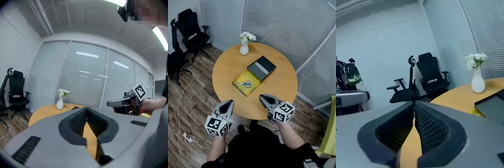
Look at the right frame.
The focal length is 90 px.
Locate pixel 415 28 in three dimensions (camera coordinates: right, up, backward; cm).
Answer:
(-11.6, 141.1, -194.4)

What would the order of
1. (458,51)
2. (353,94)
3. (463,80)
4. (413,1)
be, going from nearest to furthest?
1. (353,94)
2. (458,51)
3. (463,80)
4. (413,1)

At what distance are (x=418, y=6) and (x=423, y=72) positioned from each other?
1.849m

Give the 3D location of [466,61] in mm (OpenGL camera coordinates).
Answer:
(339, 152, -589)

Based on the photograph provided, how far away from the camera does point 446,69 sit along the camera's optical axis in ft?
6.534

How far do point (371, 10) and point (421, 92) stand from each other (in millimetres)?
2697

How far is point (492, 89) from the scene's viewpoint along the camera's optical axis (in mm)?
595

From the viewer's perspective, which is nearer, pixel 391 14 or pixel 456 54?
pixel 456 54

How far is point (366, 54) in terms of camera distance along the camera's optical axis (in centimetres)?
190.2

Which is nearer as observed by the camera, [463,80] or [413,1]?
[463,80]

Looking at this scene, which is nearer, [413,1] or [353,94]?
[353,94]

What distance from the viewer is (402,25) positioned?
187.7cm

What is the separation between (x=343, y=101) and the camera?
0.535ft

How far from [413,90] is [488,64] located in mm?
1343

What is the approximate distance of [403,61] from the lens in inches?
83.00

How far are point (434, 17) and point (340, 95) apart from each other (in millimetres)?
1962

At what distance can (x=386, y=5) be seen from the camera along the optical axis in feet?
5.417

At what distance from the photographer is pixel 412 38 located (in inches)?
78.81

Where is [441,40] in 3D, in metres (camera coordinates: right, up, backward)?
(0.471, 0.877, -1.647)

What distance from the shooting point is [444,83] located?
6.104ft

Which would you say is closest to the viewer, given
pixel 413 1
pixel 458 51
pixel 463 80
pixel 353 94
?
pixel 353 94

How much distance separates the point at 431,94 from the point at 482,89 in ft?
5.546

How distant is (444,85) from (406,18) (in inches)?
76.19
